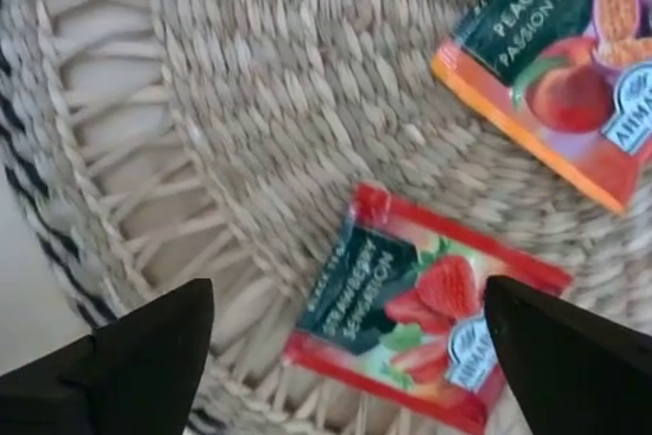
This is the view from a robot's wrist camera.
The strawberry sachet at pixel x=422, y=314: lateral and vertical shift needed to align the TCP (m)? Just the number. Count right and up as positive.
=> [0.025, -0.022]
How far is the strawberry sachet at pixel x=422, y=314 in front of your fingers, counting only the direction they point (m)? Just the number.
=> 0.030
